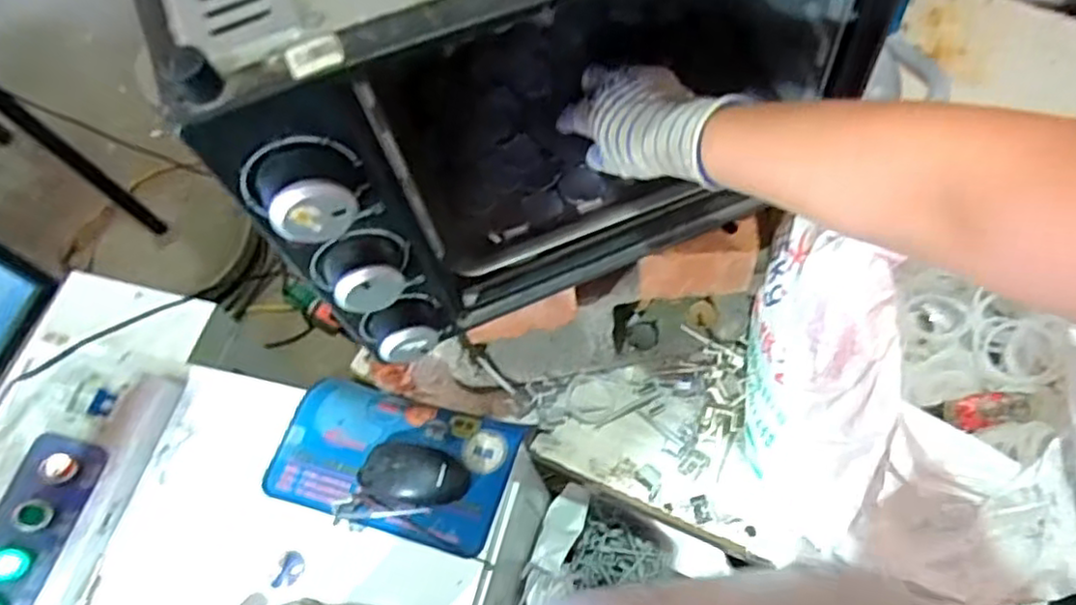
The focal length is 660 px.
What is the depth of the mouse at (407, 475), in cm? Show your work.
Edges: (357, 475), (470, 475)
Actual size ≈ 12.2 cm
Size in pixels = 470 - 357 = 113 px
Distance from the camera = focal length * actual size / size in pixels = 660 * 12.2 / 113 = 71.3 cm
